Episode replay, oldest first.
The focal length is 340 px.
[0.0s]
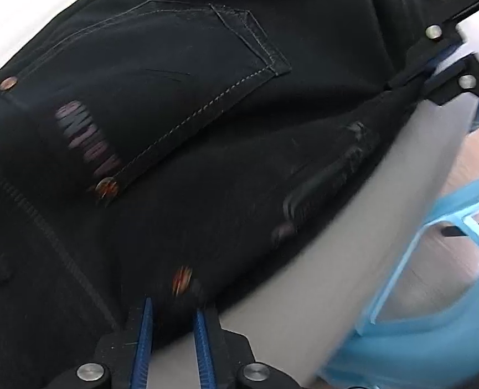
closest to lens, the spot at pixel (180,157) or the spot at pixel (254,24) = spot at pixel (180,157)
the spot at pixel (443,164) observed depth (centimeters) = 17.7
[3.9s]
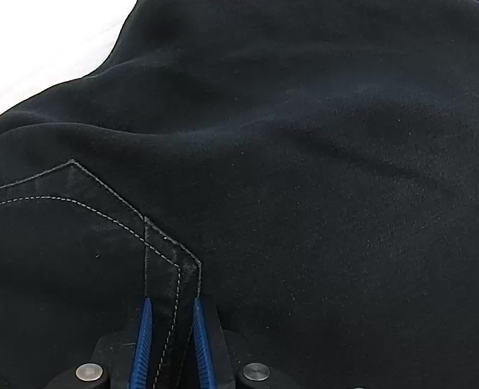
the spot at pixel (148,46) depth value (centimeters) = 16.4
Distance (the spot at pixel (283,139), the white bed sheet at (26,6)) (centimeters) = 23.8
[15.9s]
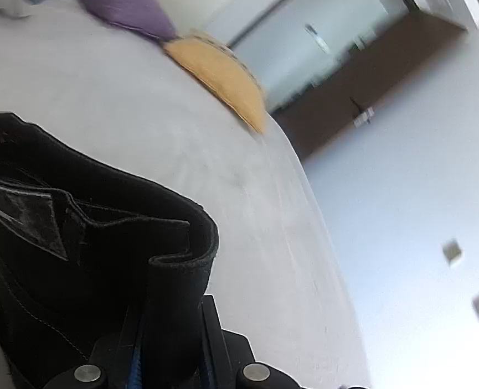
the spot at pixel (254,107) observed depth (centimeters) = 113.6
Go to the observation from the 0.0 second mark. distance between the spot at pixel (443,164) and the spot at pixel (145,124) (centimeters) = 16.7
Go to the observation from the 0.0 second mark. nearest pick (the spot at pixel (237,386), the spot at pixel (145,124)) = spot at pixel (237,386)
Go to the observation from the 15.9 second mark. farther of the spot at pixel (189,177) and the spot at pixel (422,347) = spot at pixel (422,347)
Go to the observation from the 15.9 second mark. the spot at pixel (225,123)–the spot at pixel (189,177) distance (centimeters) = 43.5
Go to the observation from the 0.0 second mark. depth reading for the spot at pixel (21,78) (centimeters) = 13.6
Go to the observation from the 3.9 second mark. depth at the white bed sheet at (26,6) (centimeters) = 20.8
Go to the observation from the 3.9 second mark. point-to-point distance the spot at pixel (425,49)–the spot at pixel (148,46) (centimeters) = 14.8
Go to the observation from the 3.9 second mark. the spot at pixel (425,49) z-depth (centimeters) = 15.2
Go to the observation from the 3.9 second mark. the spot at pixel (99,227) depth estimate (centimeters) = 12.1
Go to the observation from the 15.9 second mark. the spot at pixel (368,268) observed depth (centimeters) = 178.3
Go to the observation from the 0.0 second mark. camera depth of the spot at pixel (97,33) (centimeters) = 14.8
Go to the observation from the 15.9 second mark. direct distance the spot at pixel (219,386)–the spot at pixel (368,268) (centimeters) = 189.0
